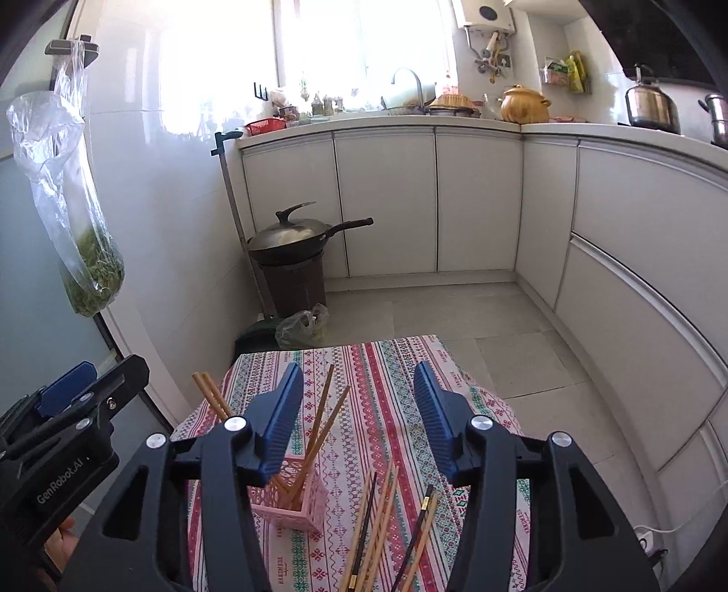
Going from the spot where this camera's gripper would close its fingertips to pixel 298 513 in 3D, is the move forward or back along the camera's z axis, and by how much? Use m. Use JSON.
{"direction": "forward", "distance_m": 0.085}

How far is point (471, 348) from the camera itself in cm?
92.2

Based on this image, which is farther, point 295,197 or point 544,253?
point 295,197

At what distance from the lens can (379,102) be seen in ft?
4.388

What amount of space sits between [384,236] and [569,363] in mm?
903

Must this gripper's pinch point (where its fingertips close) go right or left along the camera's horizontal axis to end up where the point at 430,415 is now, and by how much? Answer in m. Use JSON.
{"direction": "right", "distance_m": 0.024}

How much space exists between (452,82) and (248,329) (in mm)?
1713

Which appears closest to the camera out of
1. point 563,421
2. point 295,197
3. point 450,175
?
point 563,421

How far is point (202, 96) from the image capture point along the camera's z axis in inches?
25.83

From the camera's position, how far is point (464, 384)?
1.500 ft

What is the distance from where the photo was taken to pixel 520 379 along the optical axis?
30.01 inches

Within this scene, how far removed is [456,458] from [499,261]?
4.334 ft

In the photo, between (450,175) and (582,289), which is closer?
(582,289)

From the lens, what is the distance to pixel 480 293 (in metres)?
1.223

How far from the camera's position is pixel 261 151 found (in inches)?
39.17

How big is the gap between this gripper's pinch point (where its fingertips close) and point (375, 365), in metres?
0.413

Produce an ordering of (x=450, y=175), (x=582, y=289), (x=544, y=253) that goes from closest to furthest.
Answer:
1. (x=582, y=289)
2. (x=544, y=253)
3. (x=450, y=175)

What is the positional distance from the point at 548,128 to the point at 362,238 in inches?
35.27

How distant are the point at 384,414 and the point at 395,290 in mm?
923

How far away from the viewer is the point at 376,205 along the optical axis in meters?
1.105

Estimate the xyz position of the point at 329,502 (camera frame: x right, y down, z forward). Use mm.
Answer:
(-40, 272, 308)

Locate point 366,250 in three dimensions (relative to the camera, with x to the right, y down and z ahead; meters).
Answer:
(0.029, -0.221, 1.212)

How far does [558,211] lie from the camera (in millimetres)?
781

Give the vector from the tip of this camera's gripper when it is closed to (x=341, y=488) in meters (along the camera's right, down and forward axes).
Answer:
(-0.026, 0.222, 0.196)

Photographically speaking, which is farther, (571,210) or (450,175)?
(450,175)

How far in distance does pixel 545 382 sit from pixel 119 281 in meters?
1.042

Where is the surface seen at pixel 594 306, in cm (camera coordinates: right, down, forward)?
(72.5, 1.6, 64.1)
